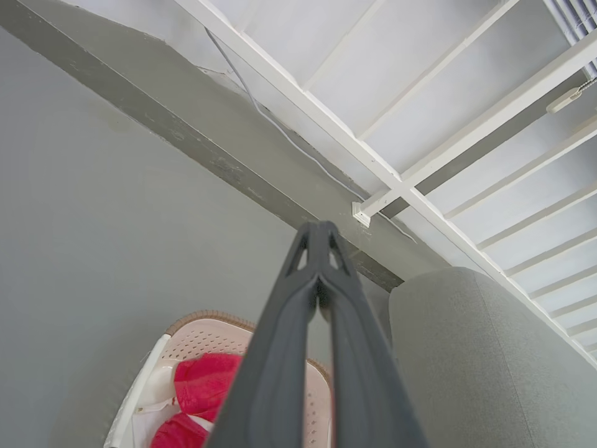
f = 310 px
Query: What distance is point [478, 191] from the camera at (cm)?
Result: 106.4
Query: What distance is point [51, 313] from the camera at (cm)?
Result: 41.1
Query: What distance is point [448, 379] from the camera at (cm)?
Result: 53.2
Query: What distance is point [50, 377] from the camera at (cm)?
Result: 37.8
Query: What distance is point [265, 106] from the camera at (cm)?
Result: 99.7
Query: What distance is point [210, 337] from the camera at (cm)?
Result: 44.2
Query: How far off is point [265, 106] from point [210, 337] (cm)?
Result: 78.2
